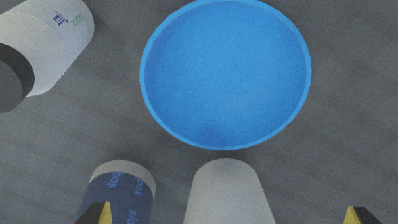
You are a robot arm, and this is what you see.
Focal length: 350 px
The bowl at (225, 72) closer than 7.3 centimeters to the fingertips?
no

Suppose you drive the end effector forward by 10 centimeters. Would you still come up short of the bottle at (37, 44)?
no

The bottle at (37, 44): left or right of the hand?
left

